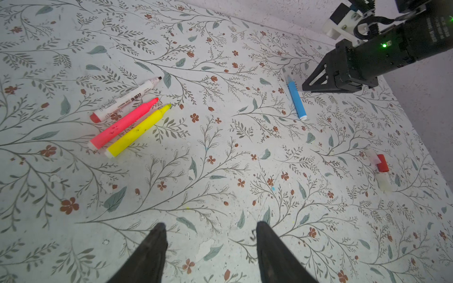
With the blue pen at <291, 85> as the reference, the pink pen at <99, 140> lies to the left in the picture.
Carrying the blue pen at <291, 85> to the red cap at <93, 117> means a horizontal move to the left in the frame.
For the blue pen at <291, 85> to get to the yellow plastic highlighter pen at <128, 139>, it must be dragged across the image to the left.
